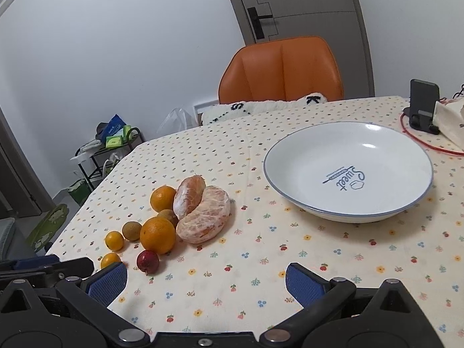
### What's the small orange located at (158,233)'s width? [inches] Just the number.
1.6

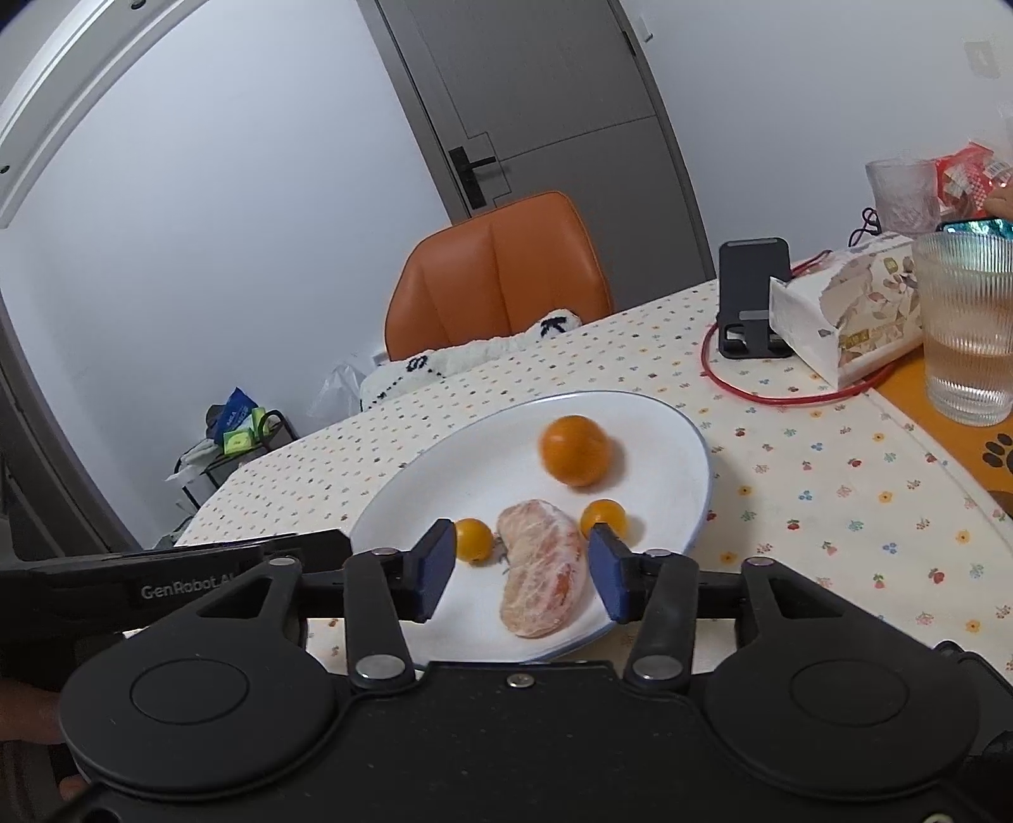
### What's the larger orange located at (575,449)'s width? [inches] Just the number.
1.7

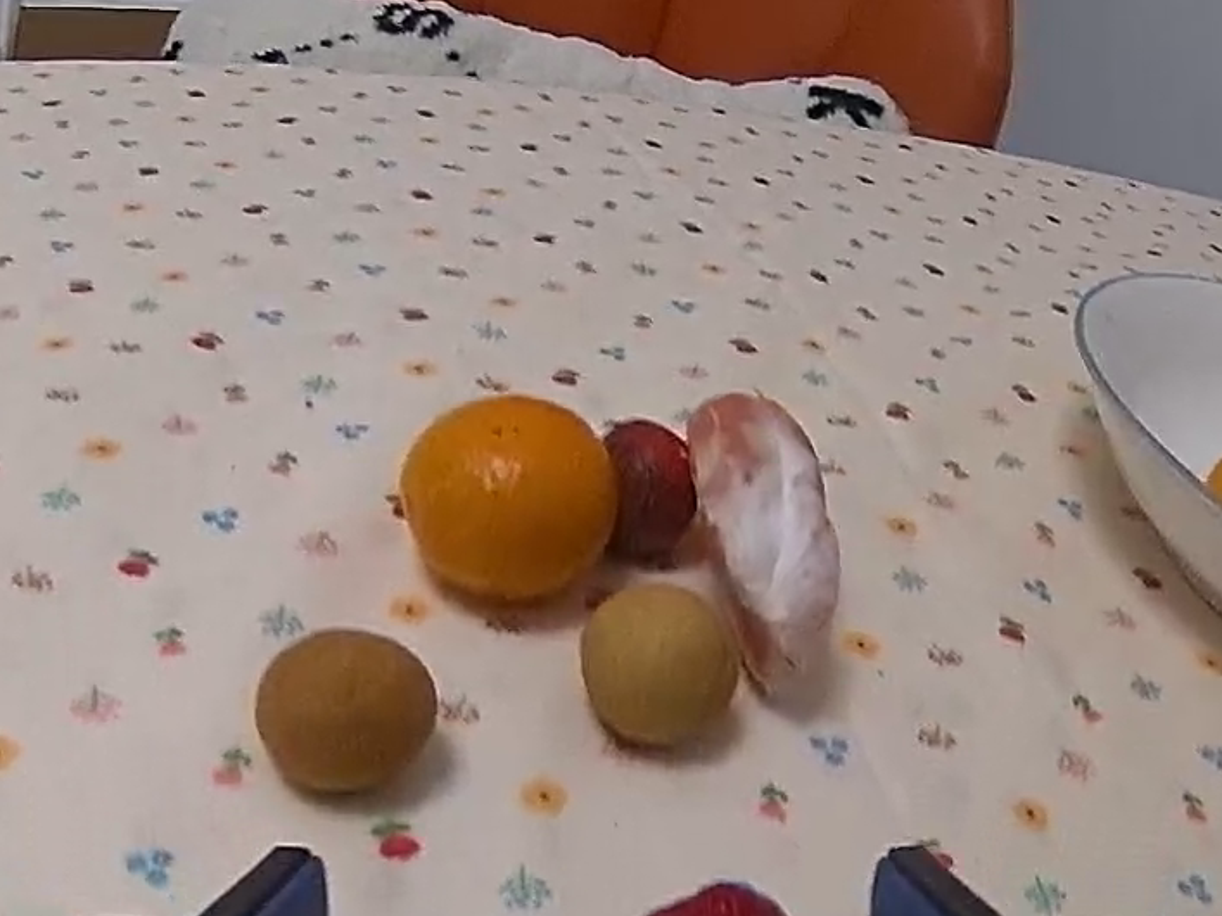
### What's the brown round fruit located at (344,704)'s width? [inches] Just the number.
1.1

